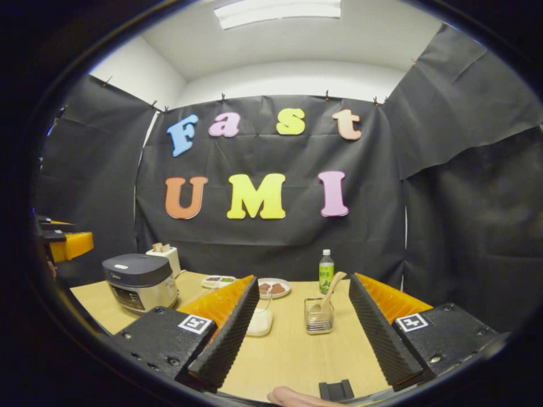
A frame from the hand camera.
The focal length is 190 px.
If you measured from the camera, would the spot at pixel 182,159 or the spot at pixel 315,319 be closer? Answer in JSON.
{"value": "spot at pixel 315,319"}

At what distance from the camera does the spot at pixel 258,261 appear, in centimeters? Answer in JSON.
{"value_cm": 105.5}

Distance of the spot at pixel 336,263 from the lens, in centimeters? Answer in JSON.
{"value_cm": 97.6}

Check whether the distance from the camera to the spot at pixel 228,231 is below 170 cm. Answer in JSON.
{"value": true}

What's the distance to the spot at pixel 349,139 from the camera position, in centimeters? Answer in JSON.
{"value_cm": 107.3}

Say the depth of the spot at pixel 442,127. In centimeters, please. Answer in JSON.
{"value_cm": 48.9}

How long would a straight line from the spot at pixel 182,159 to the spot at pixel 315,319 be, in centimeters? Answer in JSON.
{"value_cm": 122.0}

